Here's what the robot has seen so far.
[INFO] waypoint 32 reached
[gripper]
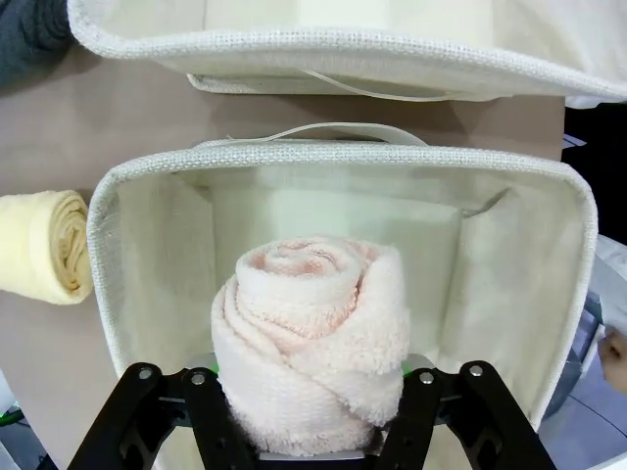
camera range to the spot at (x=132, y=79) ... 21.1 centimeters
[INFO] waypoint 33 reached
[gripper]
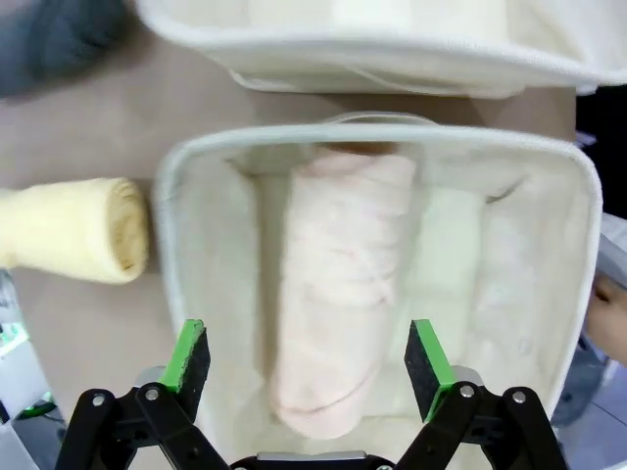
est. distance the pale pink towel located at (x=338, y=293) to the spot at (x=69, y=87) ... 29.9 centimeters
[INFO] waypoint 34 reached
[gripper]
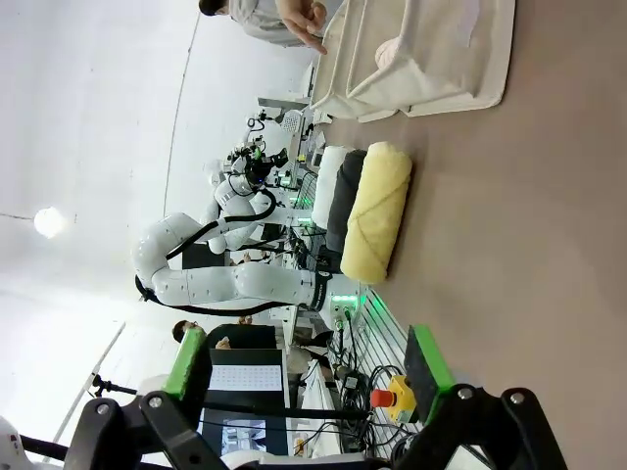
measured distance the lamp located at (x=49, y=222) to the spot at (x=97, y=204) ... 83.0 centimeters
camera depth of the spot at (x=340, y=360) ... 116.9 centimeters
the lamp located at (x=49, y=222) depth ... 387.7 centimeters
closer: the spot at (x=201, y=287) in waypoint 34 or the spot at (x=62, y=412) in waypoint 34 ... The spot at (x=201, y=287) in waypoint 34
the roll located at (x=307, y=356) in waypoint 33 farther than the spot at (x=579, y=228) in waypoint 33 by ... 6.6 centimeters
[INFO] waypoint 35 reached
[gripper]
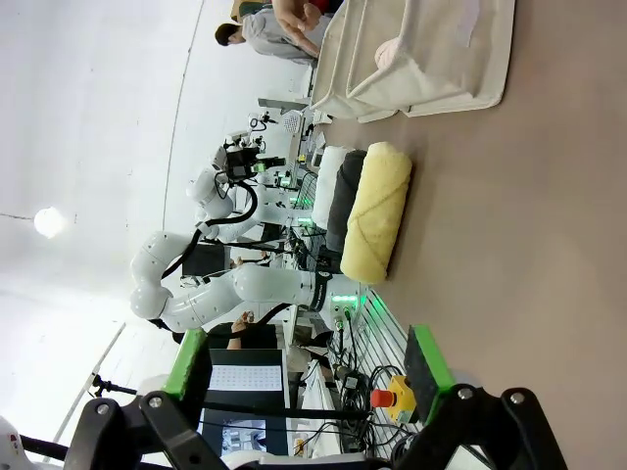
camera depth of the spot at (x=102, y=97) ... 364.7 centimeters
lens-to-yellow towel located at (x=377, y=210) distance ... 54.4 centimeters
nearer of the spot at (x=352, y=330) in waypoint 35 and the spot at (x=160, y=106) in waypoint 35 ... The spot at (x=352, y=330) in waypoint 35
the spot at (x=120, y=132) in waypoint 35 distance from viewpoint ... 384.3 centimeters
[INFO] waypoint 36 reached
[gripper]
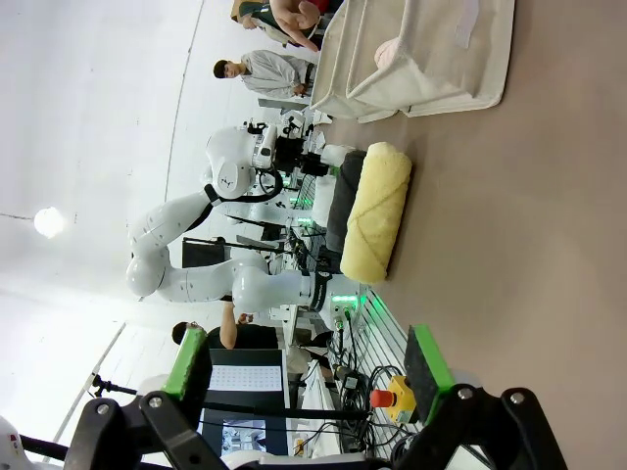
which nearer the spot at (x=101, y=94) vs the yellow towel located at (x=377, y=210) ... The yellow towel located at (x=377, y=210)
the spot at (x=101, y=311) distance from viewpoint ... 366.9 centimeters
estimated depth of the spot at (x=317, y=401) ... 129.7 centimeters
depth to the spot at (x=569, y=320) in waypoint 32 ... 14.0 centimeters
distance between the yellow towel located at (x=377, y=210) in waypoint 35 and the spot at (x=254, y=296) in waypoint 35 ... 62.2 centimeters
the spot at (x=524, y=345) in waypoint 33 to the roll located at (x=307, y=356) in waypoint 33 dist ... 16.3 centimeters
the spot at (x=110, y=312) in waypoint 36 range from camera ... 369.5 centimeters
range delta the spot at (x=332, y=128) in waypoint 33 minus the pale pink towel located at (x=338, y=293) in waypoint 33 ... -6.6 centimeters
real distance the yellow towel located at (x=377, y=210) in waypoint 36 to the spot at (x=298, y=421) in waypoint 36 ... 100.2 centimeters
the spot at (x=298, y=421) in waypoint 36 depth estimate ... 121.5 centimeters
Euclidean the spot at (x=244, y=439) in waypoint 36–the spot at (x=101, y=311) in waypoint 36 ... 344.0 centimeters
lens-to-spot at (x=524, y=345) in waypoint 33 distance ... 22.6 centimeters
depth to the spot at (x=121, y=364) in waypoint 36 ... 300.8 centimeters
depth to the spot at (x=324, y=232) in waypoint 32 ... 24.1 centimeters
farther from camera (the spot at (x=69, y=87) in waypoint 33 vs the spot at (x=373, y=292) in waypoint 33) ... The spot at (x=69, y=87) in waypoint 33
